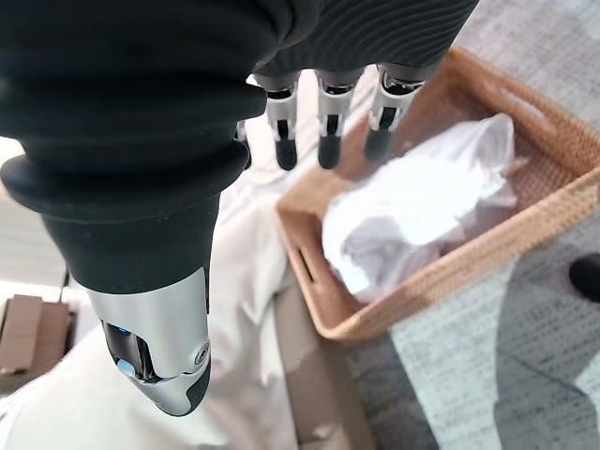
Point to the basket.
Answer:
(526, 233)

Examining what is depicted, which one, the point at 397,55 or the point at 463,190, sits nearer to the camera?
the point at 397,55

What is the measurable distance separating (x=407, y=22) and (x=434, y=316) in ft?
1.610

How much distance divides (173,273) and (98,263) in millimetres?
14

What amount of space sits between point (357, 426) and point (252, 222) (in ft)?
1.102

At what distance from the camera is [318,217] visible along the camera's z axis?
0.567 m

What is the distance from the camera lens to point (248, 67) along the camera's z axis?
0.061 metres

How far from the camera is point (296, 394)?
406mm

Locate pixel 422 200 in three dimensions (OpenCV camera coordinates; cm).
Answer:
(17.2, -5.0, 37.5)

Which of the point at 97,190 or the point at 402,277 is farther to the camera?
the point at 402,277

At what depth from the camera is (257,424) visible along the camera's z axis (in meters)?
0.391

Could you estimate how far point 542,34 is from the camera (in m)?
0.479

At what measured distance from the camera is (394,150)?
49.2cm

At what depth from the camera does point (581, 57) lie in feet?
1.431

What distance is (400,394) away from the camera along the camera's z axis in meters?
0.486

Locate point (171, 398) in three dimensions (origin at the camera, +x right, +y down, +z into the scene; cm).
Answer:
(-3.3, 4.6, 8.6)

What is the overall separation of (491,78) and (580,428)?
425 millimetres

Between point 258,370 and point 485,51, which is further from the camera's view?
point 485,51
